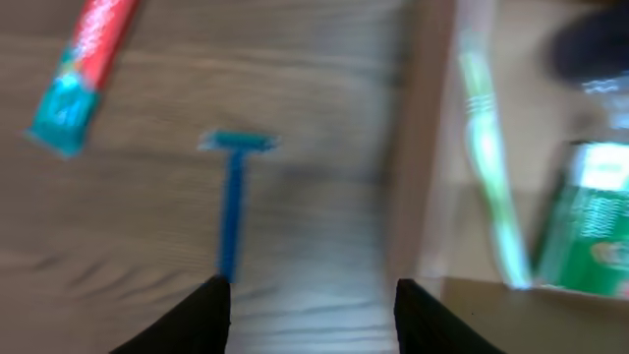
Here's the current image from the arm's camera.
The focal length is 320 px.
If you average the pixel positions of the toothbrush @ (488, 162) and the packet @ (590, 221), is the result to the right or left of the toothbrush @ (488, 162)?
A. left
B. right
B
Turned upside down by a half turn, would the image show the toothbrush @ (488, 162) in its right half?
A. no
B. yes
A
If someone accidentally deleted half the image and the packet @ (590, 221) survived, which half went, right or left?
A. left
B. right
A
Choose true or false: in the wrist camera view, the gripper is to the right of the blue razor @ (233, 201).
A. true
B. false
A
